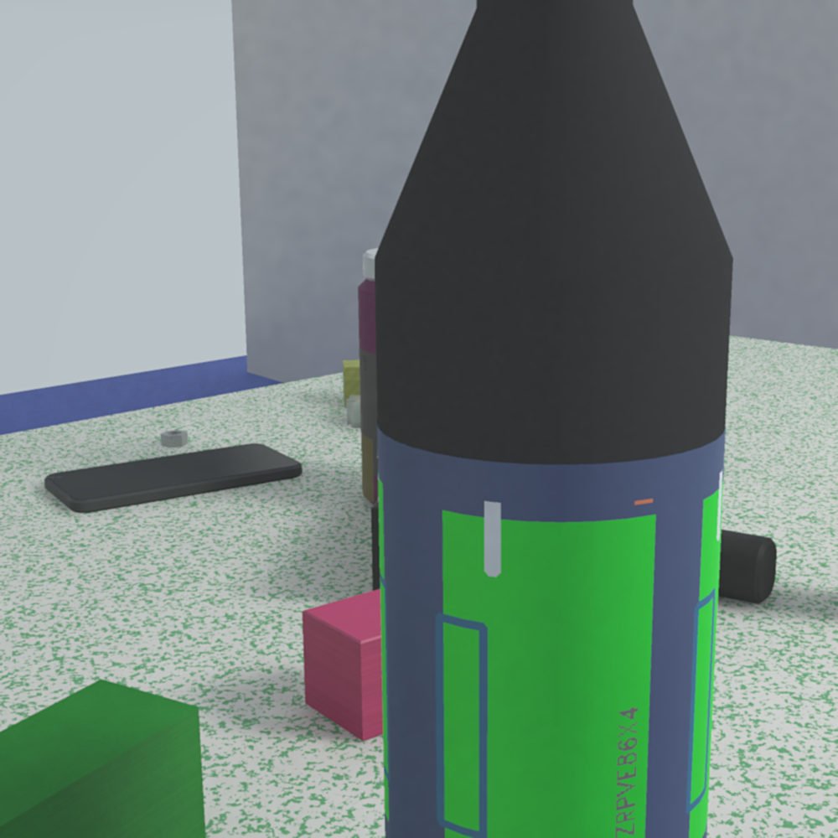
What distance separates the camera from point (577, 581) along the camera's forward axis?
242 millimetres

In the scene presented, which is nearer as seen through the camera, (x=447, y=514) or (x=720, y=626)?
(x=447, y=514)

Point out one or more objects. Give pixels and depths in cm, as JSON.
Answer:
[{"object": "nut", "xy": [174, 438], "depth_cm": 85.9}]

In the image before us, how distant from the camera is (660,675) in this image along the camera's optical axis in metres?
0.253

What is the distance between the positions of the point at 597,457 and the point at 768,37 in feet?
10.843

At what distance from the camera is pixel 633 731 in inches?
9.96

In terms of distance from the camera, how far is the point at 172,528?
26.95 inches

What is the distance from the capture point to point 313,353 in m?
5.322

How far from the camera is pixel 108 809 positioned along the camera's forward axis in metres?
0.341

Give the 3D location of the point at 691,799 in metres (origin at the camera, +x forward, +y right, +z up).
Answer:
(0.269, 0.059, -0.083)

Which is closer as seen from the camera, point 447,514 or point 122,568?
point 447,514

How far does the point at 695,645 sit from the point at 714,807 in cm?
16.3

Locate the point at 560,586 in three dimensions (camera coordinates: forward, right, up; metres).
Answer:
(0.243, 0.028, -0.033)

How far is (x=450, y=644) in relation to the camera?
254mm

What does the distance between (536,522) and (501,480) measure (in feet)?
0.035

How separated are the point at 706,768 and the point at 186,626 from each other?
32.0cm

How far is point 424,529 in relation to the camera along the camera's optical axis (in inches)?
9.95

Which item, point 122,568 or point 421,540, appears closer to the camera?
point 421,540
